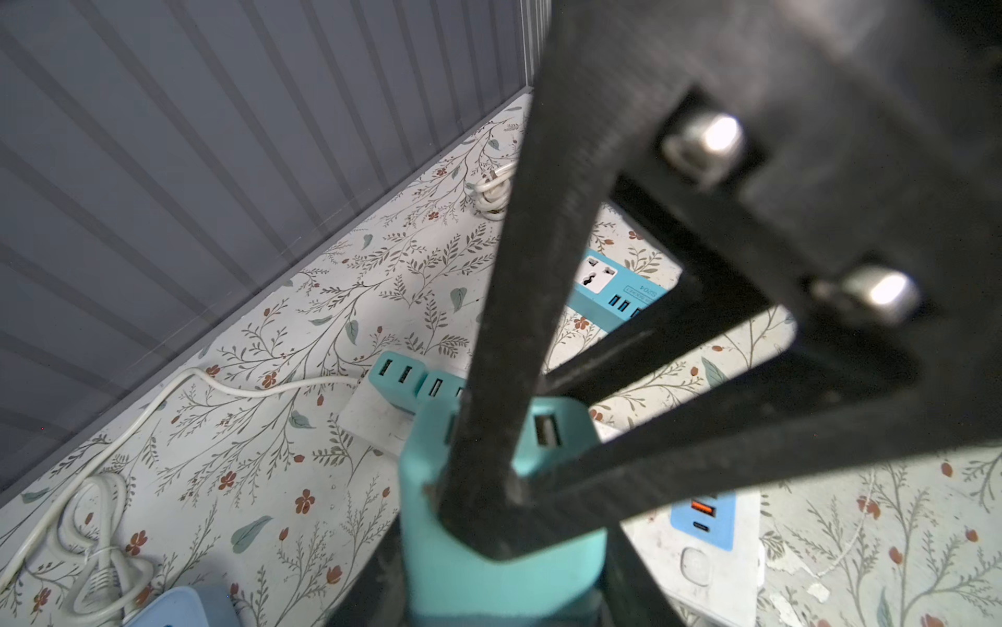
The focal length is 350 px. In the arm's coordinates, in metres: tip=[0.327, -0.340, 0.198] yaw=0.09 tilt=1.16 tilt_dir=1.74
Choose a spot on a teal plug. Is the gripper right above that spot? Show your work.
Teal plug: at (464, 589)
Spot straight below the gripper: (499, 517)
Gap right in the picture ≈ -0.003 m
Gap up in the picture ≈ -0.016 m
Picture right, in the arm's axes = (cos(yaw), sin(yaw)) = (cos(0.09), sin(0.09)) = (0.996, 0.090)
Picture up, in the arm's axes = (-sin(yaw), cos(yaw)) = (-0.090, 0.996)
Move = gap right * picture right + gap up * picture up = -0.003 * (0.996, 0.090) + (-0.016) * (-0.090, 0.996) = (-0.002, -0.016) m
Goal = tip + move = (0.327, -0.340) + (-0.002, -0.016) = (0.325, -0.356) m
Distance to move = sqrt((-0.002)^2 + (-0.016)^2) = 0.016 m
Lined up (within 0.02 m)? 0.016 < 0.02, so yes
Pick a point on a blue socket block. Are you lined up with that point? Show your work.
Blue socket block: at (613, 292)
Spot straight below the gripper: (499, 517)
Gap right in the picture ≈ 0.079 m
Gap up in the picture ≈ 0.194 m
Picture right, in the arm's axes = (cos(yaw), sin(yaw)) = (cos(0.09), sin(0.09)) = (0.996, 0.090)
Picture up, in the arm's axes = (-sin(yaw), cos(yaw)) = (-0.090, 0.996)
Move = gap right * picture right + gap up * picture up = 0.079 * (0.996, 0.090) + 0.194 * (-0.090, 0.996) = (0.061, 0.200) m
Goal = tip + move = (0.327, -0.340) + (0.061, 0.200) = (0.388, -0.140) m
Distance to move = sqrt(0.061^2 + 0.200^2) = 0.209 m
Lined up (within 0.02 m)? 0.209 >= 0.02, so no
